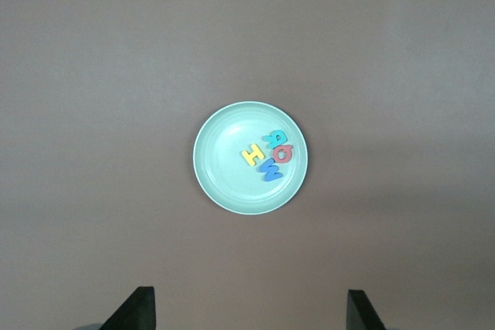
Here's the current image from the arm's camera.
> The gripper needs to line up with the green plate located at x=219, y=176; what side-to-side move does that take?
Maybe 86 mm left.
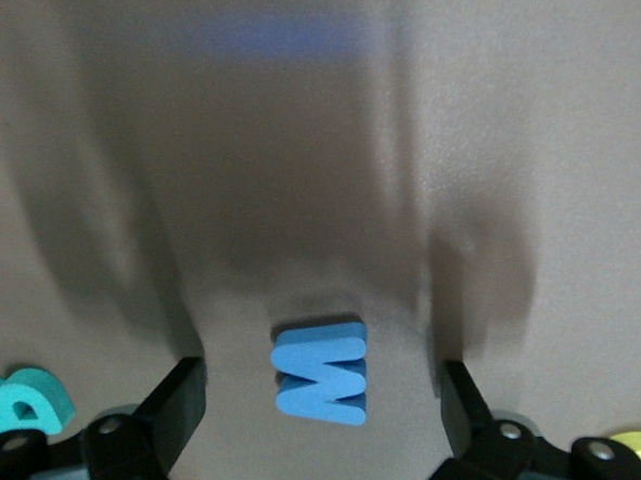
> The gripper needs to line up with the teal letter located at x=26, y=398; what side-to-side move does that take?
Maybe 107 mm left.
